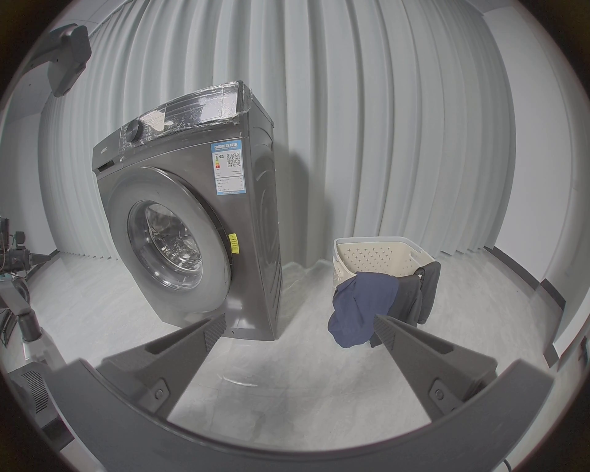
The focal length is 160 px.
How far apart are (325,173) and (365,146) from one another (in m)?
0.276

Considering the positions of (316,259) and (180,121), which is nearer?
(180,121)

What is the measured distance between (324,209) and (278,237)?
15.02 inches

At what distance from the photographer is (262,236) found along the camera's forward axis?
436 mm

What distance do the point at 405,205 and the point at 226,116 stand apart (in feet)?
3.311

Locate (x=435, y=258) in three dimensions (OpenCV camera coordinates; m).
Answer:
(1.153, 0.184, 1.053)

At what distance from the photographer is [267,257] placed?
49.7cm

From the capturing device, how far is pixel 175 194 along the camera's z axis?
28.5 centimetres

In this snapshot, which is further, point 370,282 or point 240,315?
point 240,315

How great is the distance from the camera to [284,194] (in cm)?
88.8

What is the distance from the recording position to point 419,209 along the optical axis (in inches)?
35.53

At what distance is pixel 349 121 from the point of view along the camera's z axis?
67.7 cm

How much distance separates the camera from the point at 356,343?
0.522 m

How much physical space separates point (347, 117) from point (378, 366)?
1.125 meters

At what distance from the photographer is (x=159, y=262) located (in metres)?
0.477

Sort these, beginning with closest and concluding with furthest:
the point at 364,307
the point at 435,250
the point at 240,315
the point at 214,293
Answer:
the point at 214,293
the point at 364,307
the point at 240,315
the point at 435,250

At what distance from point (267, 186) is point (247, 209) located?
0.619 feet

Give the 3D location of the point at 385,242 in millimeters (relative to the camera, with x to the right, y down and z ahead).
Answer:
(418, 29, 683)

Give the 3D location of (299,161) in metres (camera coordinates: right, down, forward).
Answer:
(0.021, -0.388, 0.790)

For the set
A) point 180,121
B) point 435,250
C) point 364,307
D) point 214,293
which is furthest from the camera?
point 435,250

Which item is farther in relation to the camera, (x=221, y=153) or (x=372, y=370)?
(x=372, y=370)

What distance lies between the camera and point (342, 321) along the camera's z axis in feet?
1.511

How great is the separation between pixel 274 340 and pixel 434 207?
132.5cm
